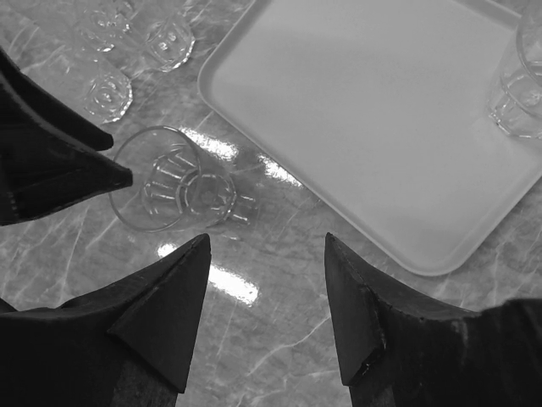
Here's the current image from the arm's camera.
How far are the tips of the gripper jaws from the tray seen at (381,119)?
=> About 20.4 cm.
